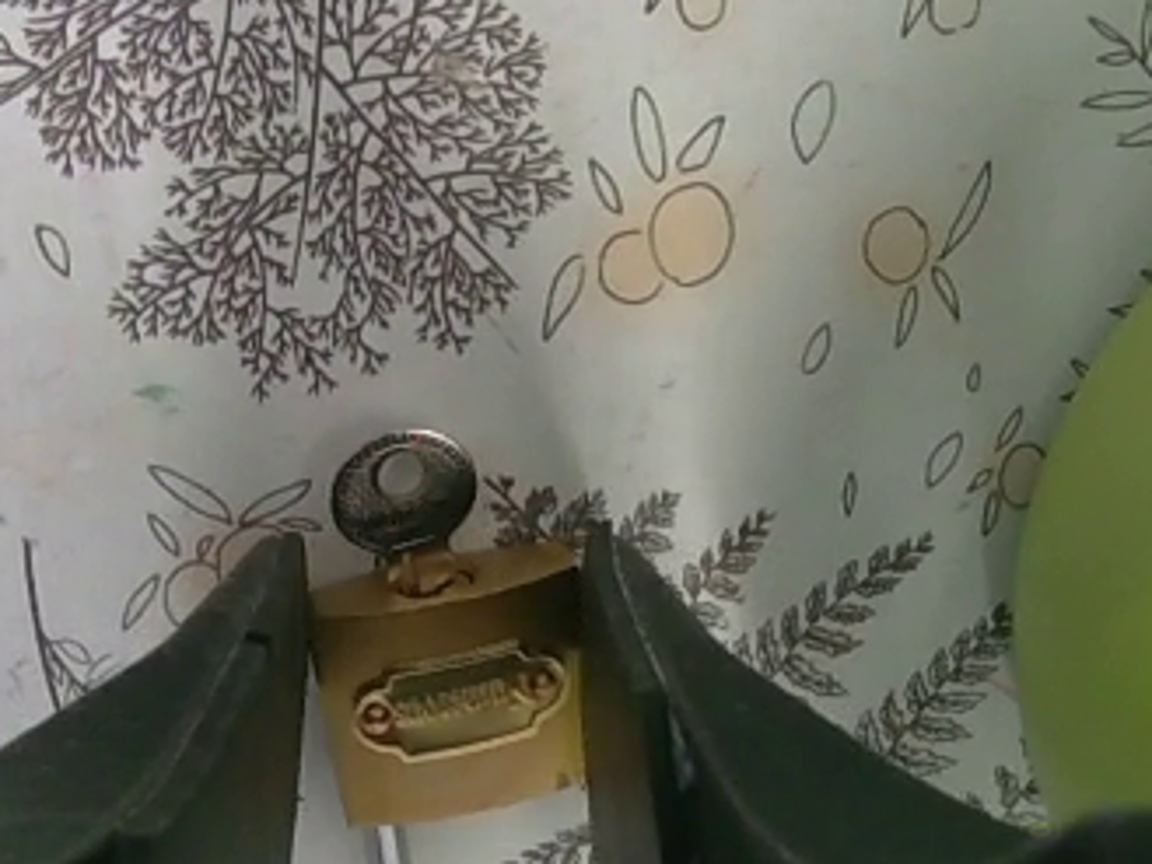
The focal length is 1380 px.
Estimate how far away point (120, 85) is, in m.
0.14
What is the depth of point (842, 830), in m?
0.07
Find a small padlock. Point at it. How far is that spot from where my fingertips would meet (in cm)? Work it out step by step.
Where the fingertips would meet: at (447, 566), depth ≈ 14.9 cm
Small padlock: at (446, 662), depth ≈ 14.7 cm
Forward = object depth − fingertip depth = 14.7 − 14.9 = -0.2 cm
Right of the fingertips ≈ 0.0 cm
Down from the fingertips ≈ 1.0 cm
Distance = √(forward² + right² + down²) = √((-0.2)² + 0.0² + 1.0²) = 1.0 cm
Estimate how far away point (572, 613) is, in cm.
14.9
